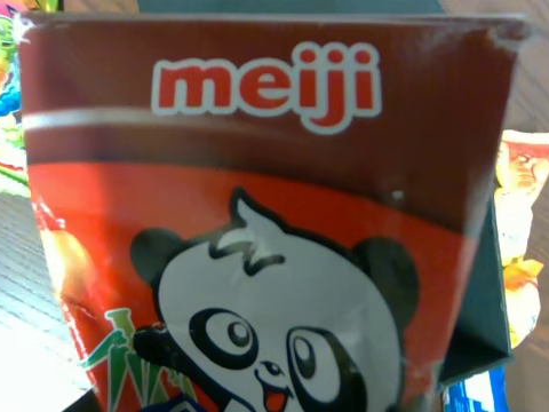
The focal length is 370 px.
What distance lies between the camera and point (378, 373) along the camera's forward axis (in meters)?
0.065

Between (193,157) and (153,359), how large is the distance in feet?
0.118

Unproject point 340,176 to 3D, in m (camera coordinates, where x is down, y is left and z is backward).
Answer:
(-0.005, -0.011, -0.063)

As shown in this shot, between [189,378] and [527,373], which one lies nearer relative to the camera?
[189,378]

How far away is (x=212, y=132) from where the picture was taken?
0.061 meters

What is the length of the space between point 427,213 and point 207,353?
0.044 m

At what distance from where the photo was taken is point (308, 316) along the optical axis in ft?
0.210

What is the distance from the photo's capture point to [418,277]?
6.4cm

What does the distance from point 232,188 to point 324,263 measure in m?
0.020

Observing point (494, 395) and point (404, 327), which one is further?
point (494, 395)

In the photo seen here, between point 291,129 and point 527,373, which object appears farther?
point 527,373

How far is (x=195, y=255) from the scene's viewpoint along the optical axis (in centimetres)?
6.3

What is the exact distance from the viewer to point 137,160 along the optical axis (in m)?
0.061

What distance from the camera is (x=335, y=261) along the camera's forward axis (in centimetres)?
6.4

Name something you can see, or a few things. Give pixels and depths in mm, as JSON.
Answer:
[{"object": "red panda snack packet", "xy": [264, 229], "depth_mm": 62}]

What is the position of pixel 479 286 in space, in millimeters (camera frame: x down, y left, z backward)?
(53, -135, -256)

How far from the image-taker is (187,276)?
63 millimetres

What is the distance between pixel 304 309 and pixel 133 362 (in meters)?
0.032
